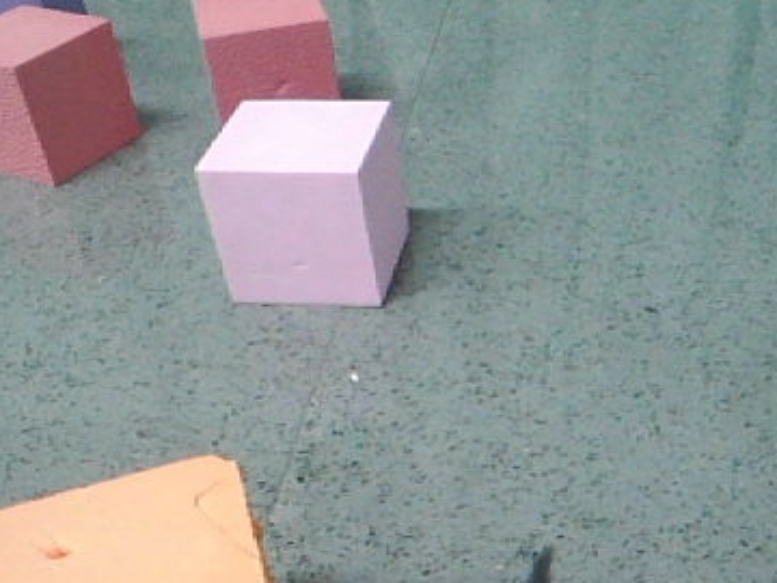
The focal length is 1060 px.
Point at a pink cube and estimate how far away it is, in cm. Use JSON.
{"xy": [298, 180], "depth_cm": 39.2}
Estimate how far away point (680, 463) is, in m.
0.351
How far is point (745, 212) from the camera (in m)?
0.467
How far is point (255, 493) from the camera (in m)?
0.351
